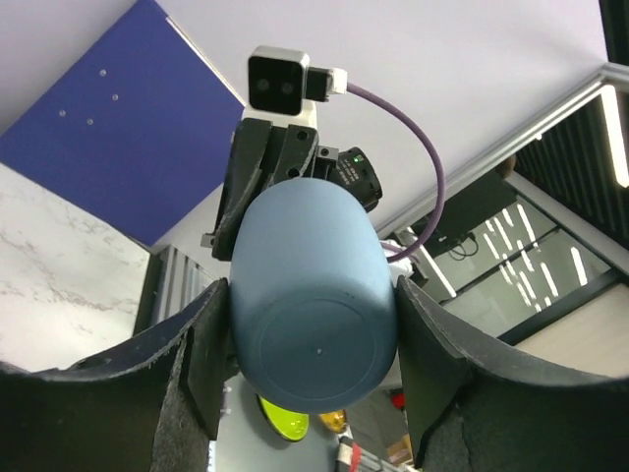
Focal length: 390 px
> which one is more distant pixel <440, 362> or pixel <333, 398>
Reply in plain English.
Of pixel <440, 362> and pixel <333, 398>, the one sitting further away is pixel <333, 398>.
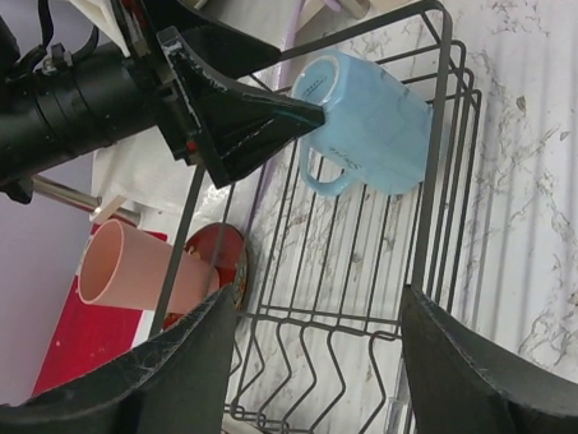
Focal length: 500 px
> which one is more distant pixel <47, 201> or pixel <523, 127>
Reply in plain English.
Of pixel <47, 201> and pixel <523, 127>, the one sitting further away is pixel <47, 201>.
